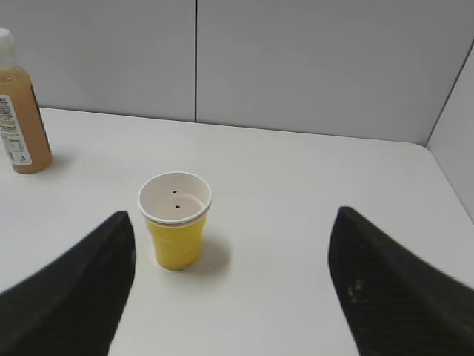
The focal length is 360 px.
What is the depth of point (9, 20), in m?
0.545
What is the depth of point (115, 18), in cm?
52.9
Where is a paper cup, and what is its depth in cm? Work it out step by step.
Position in the image: (175, 198)
Edges: (166, 172), (195, 260)
Span in pixels = √((195 - 166)² + (260 - 172)²) = 93 px
Actual span ≈ 9.6 cm
Depth = focal length × actual span / span in pixels = 360 × 9.6 / 93 = 37.2 cm
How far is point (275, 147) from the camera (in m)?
0.567
